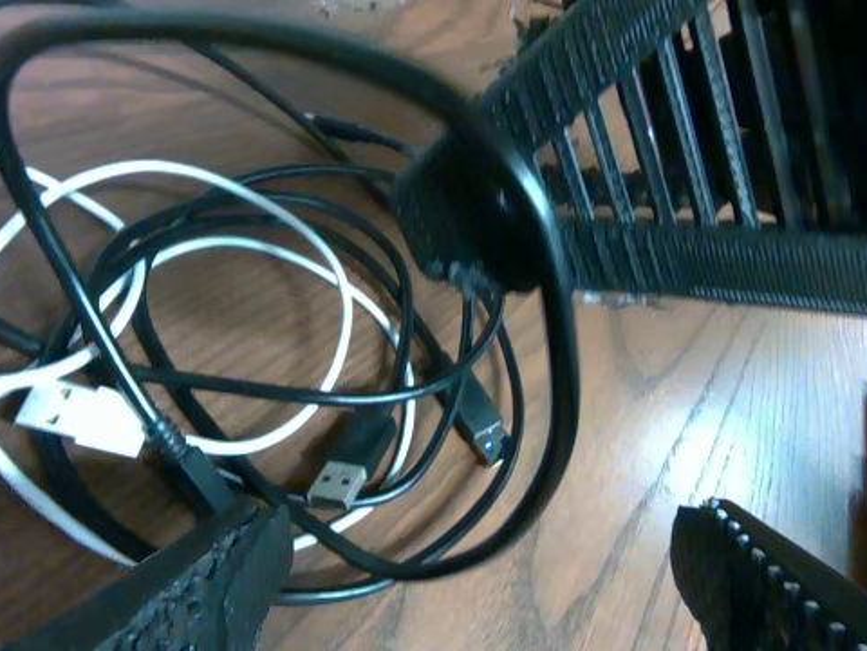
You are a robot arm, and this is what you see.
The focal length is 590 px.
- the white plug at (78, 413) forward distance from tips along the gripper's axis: 1.6 inches.
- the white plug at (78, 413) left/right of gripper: Left.
